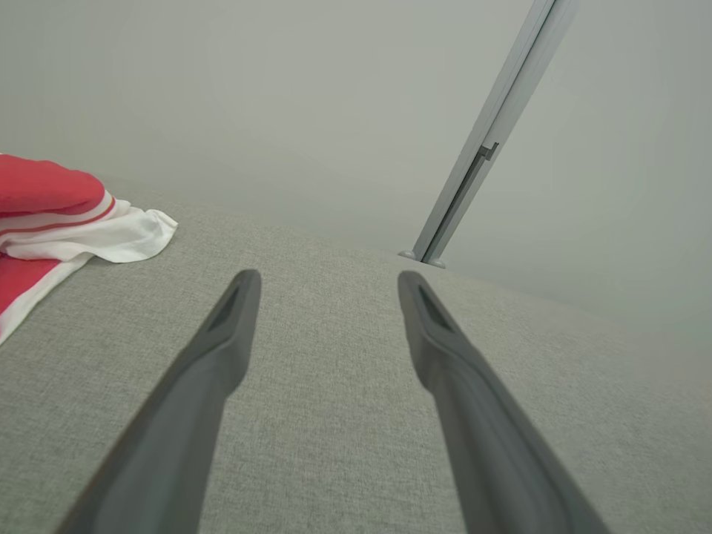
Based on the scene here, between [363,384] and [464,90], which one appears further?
[464,90]

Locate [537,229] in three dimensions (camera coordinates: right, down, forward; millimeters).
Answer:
(366, -75, 753)

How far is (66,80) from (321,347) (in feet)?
2.297

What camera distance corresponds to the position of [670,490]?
271 mm

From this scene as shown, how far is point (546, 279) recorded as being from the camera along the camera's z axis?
814 mm

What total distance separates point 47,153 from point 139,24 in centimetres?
31.7

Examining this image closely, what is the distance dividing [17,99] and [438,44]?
2.473ft

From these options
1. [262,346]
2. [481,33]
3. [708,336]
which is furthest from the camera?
[708,336]

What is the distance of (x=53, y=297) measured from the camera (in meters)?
0.230

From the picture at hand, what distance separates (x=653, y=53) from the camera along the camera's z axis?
1.931ft

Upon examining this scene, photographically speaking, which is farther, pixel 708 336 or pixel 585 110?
pixel 708 336

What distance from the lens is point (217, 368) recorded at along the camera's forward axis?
0.073 m

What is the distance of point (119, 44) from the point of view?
1.872 feet

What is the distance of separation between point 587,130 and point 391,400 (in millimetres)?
649

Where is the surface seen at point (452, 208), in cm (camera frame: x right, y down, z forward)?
(19.2, -11.7, 74.0)

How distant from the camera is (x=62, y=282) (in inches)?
9.57

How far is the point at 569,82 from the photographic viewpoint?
61.3 cm

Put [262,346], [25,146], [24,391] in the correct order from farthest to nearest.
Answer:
[25,146]
[262,346]
[24,391]

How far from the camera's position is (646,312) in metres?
0.860

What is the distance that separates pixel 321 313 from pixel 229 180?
494 mm

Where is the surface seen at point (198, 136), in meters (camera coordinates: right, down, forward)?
(-0.291, -0.238, 0.652)

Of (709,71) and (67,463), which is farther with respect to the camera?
(709,71)

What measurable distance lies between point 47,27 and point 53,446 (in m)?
0.722
